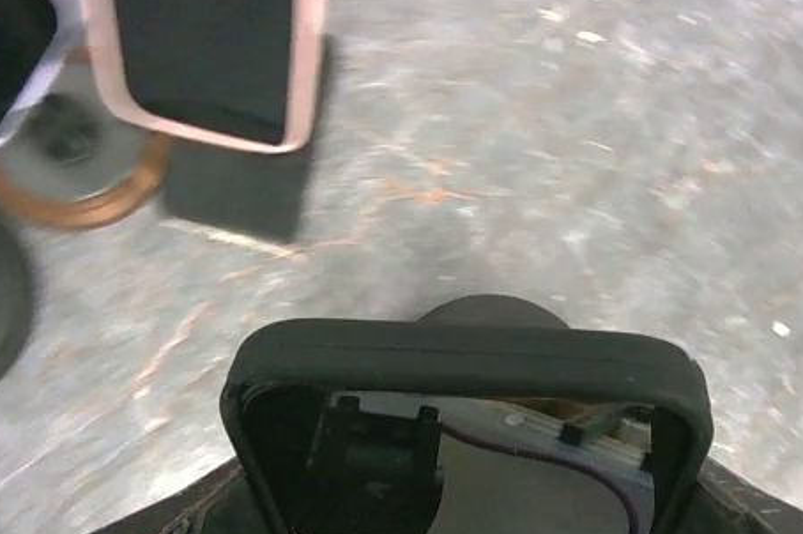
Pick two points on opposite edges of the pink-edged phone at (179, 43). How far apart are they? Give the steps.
Real span ≈ 8.6 cm
Opposite edges: (91, 43), (321, 43)
Span in pixels = 321 - 91 = 230 px
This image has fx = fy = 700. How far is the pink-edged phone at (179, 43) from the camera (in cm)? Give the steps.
Distance = focal length × real span / span in pixels = 700 × 8.6 / 230 = 26.2 cm
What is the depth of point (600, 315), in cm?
38.7
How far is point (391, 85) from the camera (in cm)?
37.5
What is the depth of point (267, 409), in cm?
10.1
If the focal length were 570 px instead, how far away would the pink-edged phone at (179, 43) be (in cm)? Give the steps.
Distance = focal length × real span / span in pixels = 570 × 8.6 / 230 = 21.3 cm
